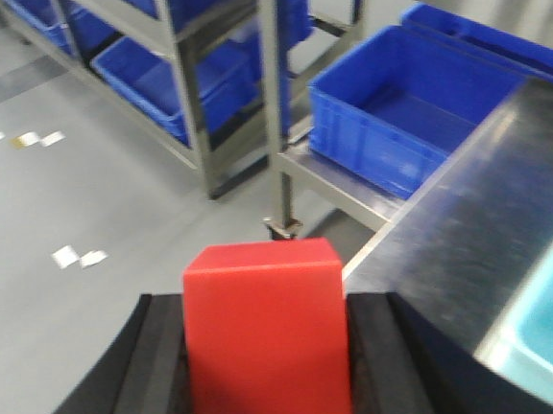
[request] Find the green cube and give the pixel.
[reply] I don't see a green cube.
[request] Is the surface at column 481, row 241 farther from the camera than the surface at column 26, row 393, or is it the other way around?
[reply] My answer is the surface at column 26, row 393.
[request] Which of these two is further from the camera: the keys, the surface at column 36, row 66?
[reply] I don't see the keys anywhere in the frame.
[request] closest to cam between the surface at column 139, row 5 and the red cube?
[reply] Going with the red cube.
